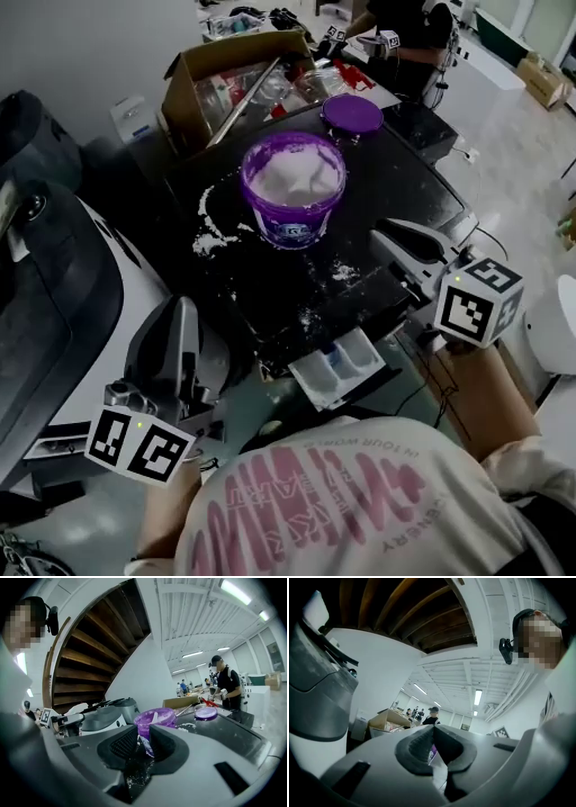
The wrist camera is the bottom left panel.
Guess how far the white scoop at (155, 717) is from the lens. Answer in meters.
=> 0.221 m.
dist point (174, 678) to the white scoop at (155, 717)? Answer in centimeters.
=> 468.3 cm.
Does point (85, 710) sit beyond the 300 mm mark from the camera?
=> Yes.
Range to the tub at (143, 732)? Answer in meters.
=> 0.191 m.
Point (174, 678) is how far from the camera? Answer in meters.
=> 4.306 m.
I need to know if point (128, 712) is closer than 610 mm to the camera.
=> No.
